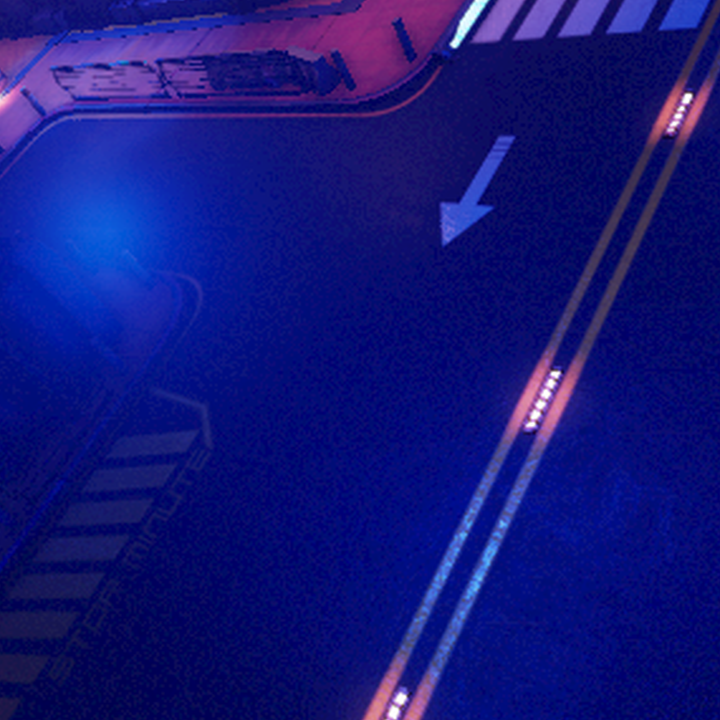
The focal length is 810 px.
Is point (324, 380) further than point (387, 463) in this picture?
Yes

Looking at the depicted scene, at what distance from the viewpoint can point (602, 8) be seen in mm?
17398

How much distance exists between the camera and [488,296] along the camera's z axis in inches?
543

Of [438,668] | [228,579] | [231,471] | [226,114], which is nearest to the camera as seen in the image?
[438,668]

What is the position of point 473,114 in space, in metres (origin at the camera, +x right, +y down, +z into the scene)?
(2.29, -5.13, 16.97)

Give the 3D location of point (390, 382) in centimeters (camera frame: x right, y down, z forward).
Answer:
(44, 36, 1351)

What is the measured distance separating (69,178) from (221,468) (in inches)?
509

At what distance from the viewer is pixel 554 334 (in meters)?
12.8

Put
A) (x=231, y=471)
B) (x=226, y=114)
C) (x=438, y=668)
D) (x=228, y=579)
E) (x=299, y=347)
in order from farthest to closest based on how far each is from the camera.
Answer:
(x=226, y=114), (x=299, y=347), (x=231, y=471), (x=228, y=579), (x=438, y=668)

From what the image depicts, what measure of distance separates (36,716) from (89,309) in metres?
7.66

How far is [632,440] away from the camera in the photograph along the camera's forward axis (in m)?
11.3

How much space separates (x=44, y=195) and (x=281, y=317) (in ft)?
36.7

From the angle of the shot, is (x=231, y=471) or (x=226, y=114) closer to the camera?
(x=231, y=471)

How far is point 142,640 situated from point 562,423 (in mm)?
7127

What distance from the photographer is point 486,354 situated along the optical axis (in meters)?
13.1

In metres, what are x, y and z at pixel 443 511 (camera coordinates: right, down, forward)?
(1.13, 2.15, 11.71)

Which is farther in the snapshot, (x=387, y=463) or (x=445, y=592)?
(x=387, y=463)

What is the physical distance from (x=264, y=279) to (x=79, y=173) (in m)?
9.50

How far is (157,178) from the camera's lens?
20658 millimetres

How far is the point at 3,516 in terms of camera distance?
14342 mm

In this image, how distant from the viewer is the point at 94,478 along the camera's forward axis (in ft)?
48.8

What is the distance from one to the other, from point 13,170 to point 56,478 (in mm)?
13676

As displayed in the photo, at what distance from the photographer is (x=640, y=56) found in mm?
15981
